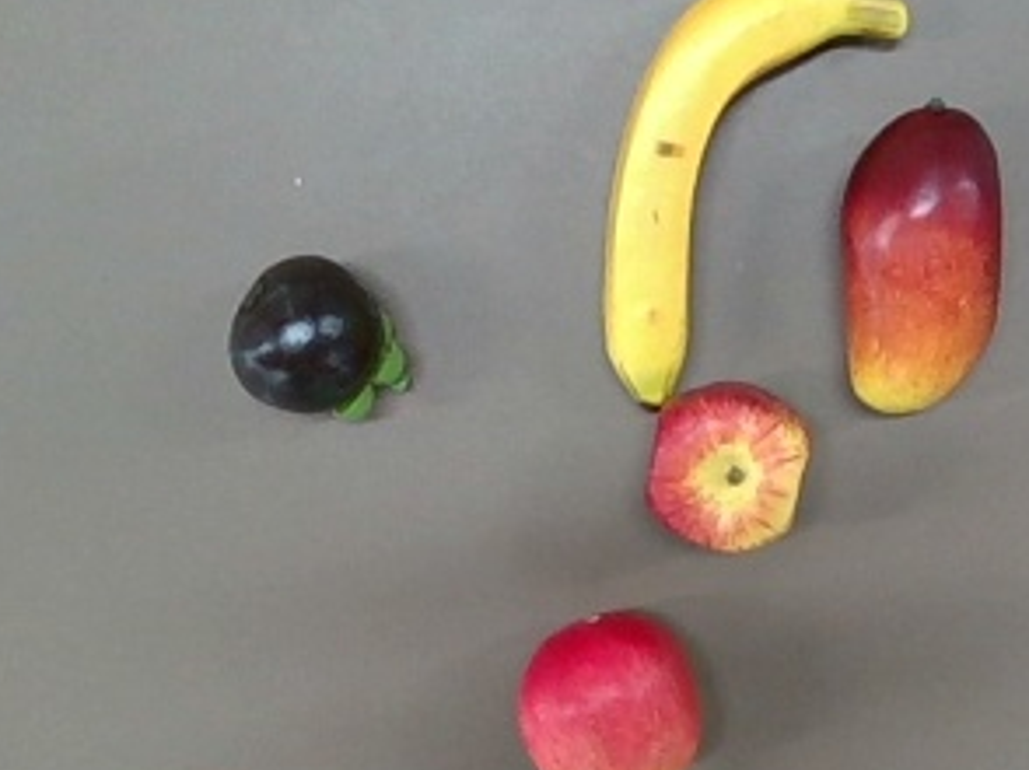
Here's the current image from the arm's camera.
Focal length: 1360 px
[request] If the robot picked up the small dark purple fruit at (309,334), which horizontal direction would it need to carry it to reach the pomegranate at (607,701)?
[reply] right
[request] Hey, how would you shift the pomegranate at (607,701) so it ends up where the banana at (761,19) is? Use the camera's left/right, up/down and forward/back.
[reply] 0.061 m right, 0.267 m up and 0.028 m back
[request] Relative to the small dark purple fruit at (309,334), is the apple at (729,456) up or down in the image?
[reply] down
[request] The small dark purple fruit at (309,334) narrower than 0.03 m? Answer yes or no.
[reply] no
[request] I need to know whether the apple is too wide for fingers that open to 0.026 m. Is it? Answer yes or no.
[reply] yes
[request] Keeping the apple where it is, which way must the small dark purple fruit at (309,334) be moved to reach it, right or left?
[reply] right
